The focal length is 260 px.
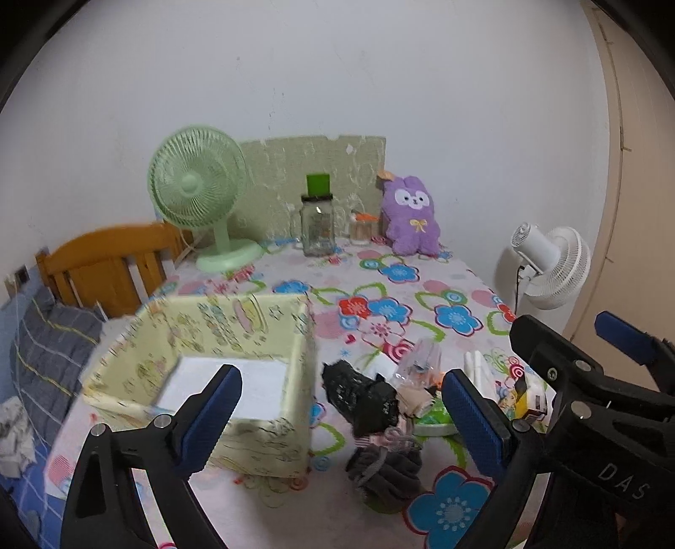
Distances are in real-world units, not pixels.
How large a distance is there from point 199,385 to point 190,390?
0.54 inches

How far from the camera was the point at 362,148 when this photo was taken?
60.4 centimetres

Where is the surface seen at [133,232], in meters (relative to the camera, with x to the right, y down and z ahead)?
(-0.641, -0.193, 0.601)

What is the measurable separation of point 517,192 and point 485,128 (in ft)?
0.813

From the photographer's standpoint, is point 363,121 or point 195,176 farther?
point 363,121

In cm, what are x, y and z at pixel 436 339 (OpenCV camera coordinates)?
(13.5, 6.2, 34.5)

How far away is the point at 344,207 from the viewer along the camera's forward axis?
685mm

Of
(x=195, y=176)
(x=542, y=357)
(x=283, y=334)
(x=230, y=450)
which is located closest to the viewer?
(x=542, y=357)

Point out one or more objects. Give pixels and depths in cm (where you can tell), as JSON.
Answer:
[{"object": "purple plush", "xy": [411, 215], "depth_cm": 58.1}, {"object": "wooden chair", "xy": [110, 262]}, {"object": "pale yellow fabric storage box", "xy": [236, 338], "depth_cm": 28.0}, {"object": "glass jar", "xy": [319, 228]}, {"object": "green desk fan", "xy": [198, 198], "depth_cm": 41.8}, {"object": "small container", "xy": [362, 228], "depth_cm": 63.3}]

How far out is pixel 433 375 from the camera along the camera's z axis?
254 mm

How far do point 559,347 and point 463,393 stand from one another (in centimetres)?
4.4

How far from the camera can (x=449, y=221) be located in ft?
2.372

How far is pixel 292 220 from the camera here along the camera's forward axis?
69.1 centimetres

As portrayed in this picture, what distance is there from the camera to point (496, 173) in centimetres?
64.4

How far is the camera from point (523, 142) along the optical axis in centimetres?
58.4

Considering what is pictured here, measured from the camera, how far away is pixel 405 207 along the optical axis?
1.921 feet

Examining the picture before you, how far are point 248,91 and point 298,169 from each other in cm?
27.0

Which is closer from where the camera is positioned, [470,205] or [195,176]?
[195,176]
